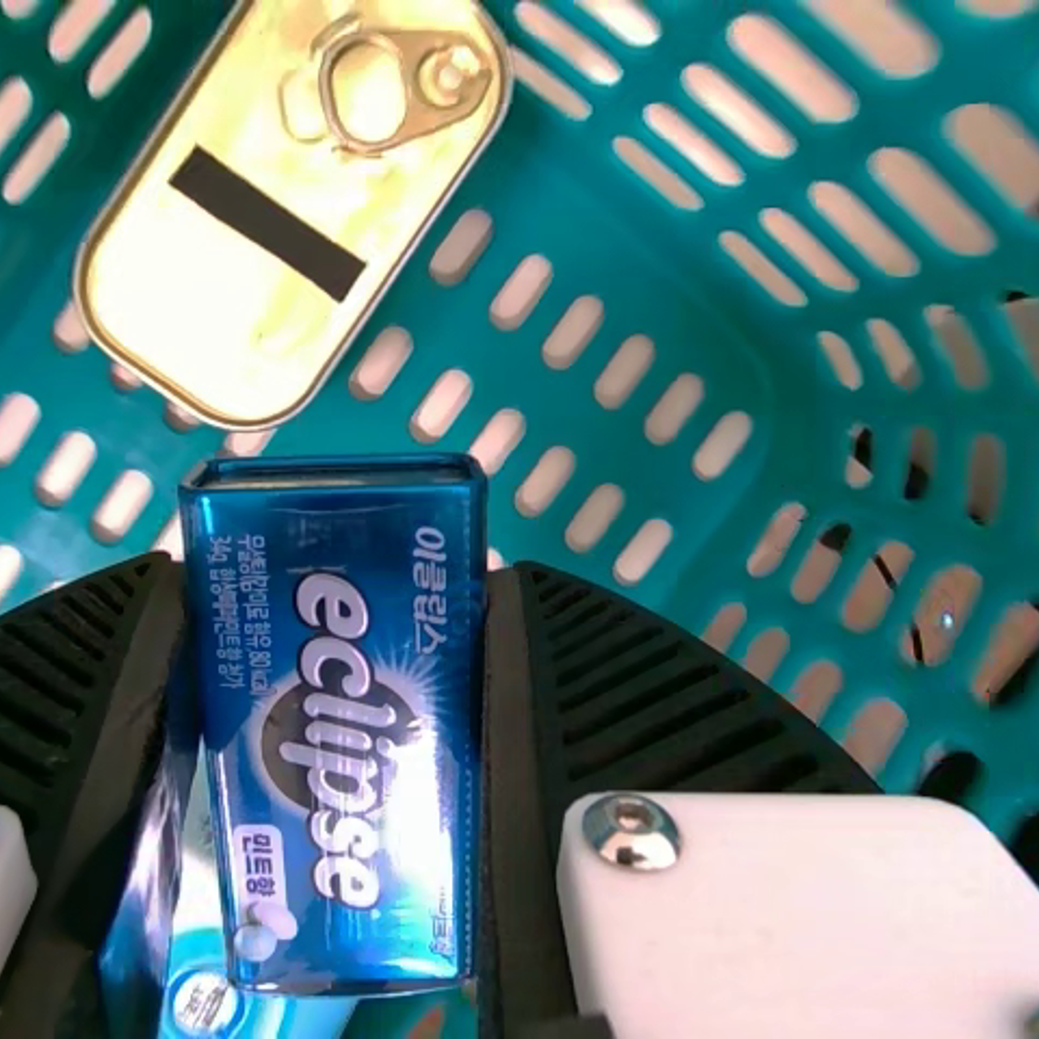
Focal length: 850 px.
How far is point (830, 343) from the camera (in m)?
0.204
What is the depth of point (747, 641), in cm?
20.8
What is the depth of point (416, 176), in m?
0.174
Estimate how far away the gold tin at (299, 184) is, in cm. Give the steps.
Physical size: about 5.6 cm
Opposite edges: (174, 100), (407, 258)
Apparent size = sqrt((407 - 174)^2 + (258 - 100)^2) = 282 px
Distance = focal length * physical size / apparent size = 850 * 5.6 / 282 = 16.9 cm
